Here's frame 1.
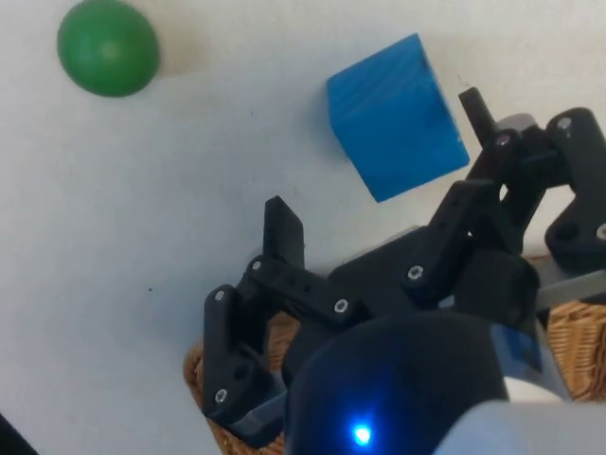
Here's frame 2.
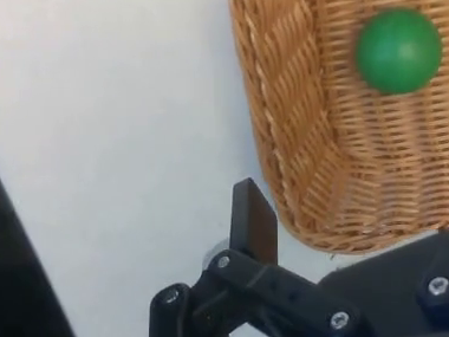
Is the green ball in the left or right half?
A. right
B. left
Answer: A.
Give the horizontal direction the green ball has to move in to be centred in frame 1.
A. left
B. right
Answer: B.
